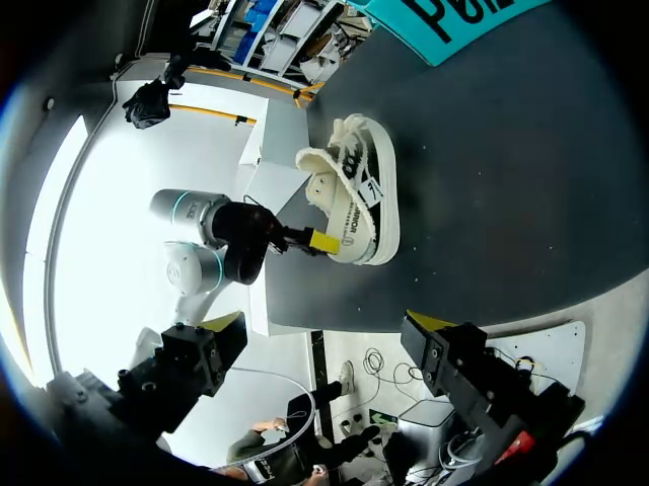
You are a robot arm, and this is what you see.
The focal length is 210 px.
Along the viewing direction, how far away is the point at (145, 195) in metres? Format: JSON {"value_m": 1.223}
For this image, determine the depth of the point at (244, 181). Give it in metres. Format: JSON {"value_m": 0.831}
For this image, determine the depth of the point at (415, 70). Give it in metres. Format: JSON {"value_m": 0.260}
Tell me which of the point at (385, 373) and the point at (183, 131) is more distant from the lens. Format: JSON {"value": "point at (183, 131)"}
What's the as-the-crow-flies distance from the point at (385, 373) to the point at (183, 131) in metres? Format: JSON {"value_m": 2.552}
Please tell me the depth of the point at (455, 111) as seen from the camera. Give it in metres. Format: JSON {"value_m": 0.209}
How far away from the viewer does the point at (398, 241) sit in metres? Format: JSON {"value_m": 0.288}
